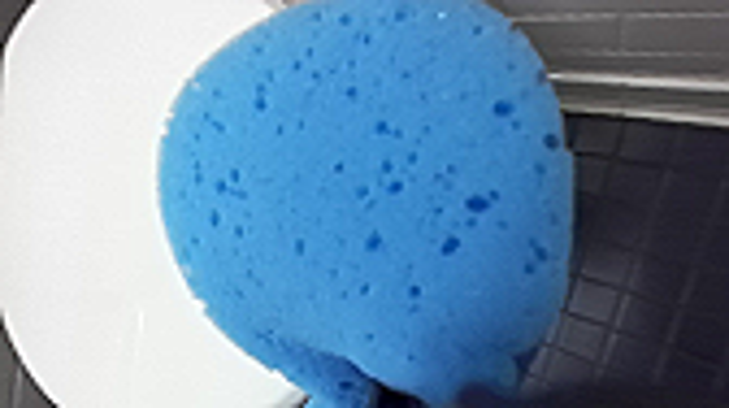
the spot at (726, 366) depth estimate (inches):
14.7
the spot at (726, 236) range from camera (inches):
14.8
the spot at (726, 366) → the spot at (726, 236) length (inches):
5.1
